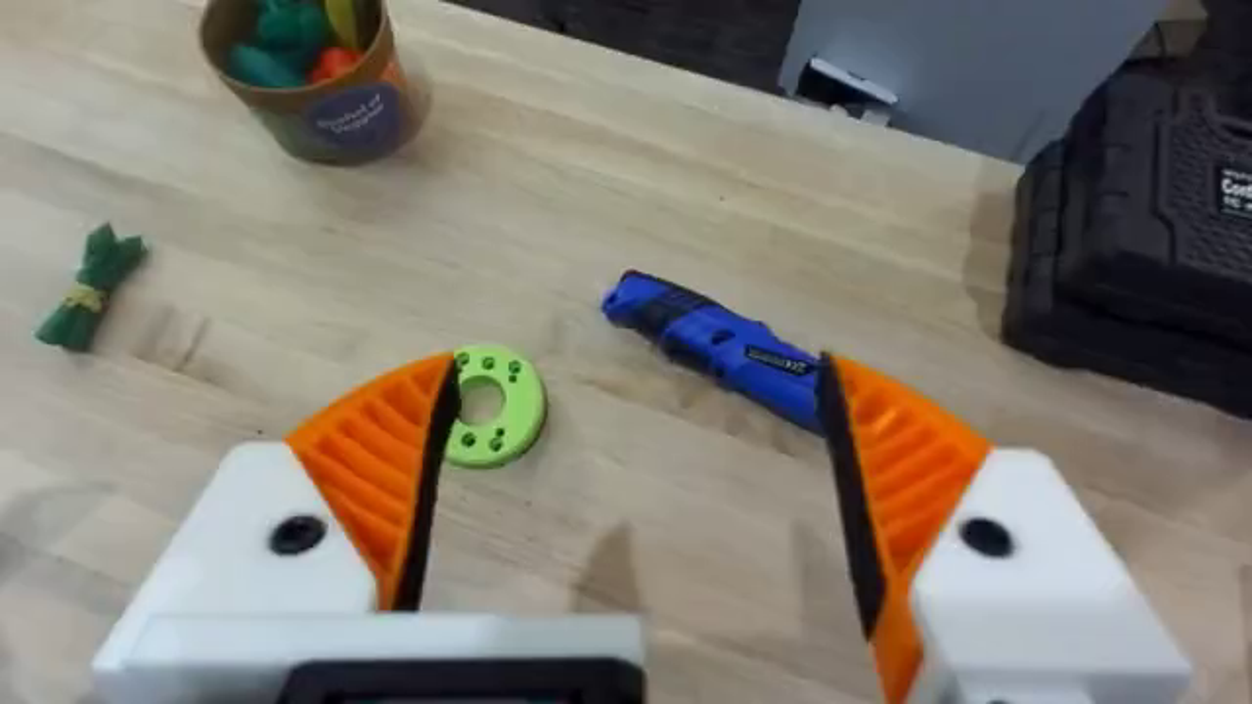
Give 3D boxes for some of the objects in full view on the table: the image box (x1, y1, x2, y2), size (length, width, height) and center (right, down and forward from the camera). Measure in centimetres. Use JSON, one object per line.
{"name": "green ring", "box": [446, 344, 546, 469], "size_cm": [8.8, 6.6, 2.2], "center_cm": [-9.0, 4.0, 51.3]}

